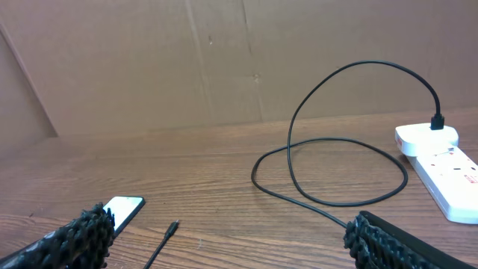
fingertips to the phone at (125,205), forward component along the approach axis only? 10.3 inches
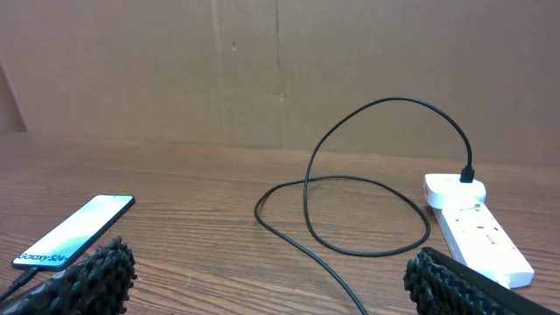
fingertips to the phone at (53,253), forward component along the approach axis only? 8.1 inches
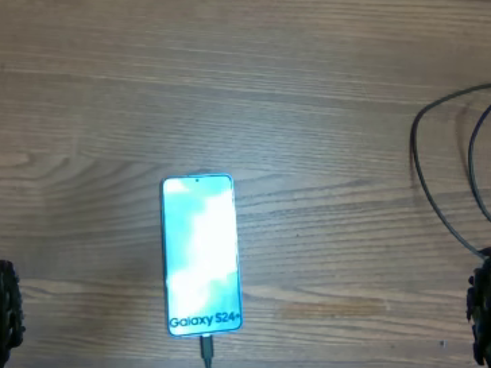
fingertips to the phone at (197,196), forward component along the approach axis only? 12.4 inches
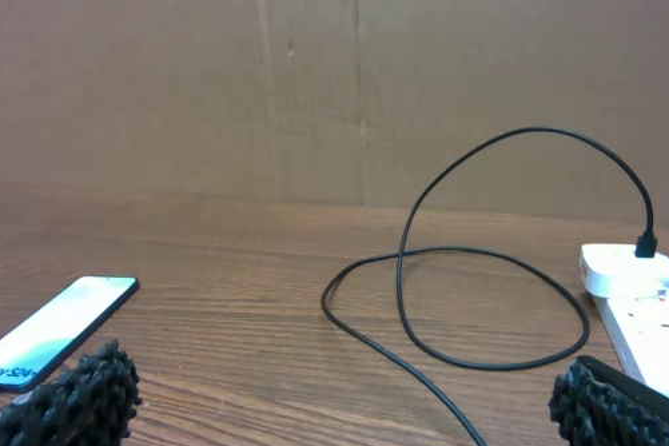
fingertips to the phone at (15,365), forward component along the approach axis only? 8.1 inches
